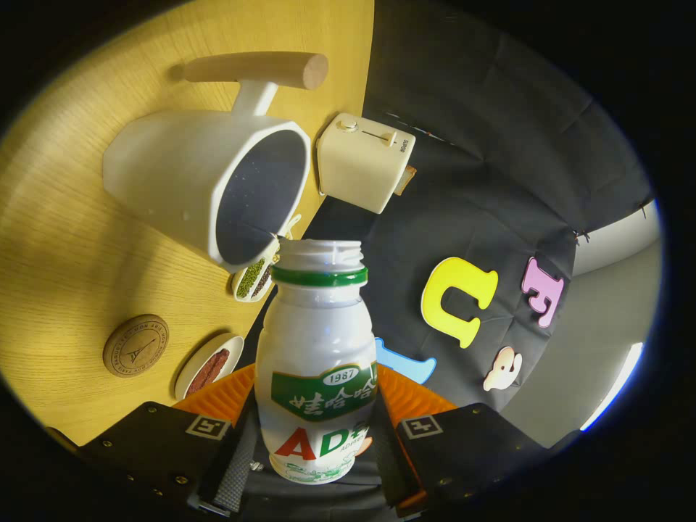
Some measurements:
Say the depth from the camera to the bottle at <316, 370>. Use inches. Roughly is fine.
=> 3 inches
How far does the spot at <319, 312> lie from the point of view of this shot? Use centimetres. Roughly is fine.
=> 8 centimetres
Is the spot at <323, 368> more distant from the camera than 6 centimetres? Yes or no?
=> yes
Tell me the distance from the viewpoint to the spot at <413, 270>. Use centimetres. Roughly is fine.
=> 72 centimetres
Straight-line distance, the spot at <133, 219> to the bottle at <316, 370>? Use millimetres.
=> 165 millimetres
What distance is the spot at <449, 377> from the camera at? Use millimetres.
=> 685 millimetres
